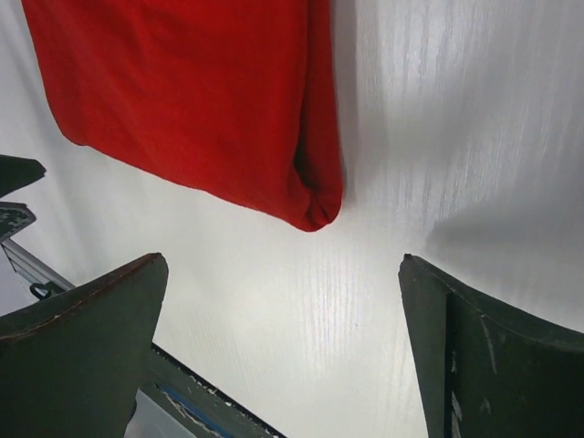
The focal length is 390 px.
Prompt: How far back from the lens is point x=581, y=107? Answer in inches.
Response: about 4.1 in

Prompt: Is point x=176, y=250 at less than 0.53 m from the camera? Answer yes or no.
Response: yes

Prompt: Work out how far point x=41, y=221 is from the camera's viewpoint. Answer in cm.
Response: about 48.5 cm

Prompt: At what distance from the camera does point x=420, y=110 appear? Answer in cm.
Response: about 13.2 cm

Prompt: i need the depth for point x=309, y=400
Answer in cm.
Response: about 26.6 cm

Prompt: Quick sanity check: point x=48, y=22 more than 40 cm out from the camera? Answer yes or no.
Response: no

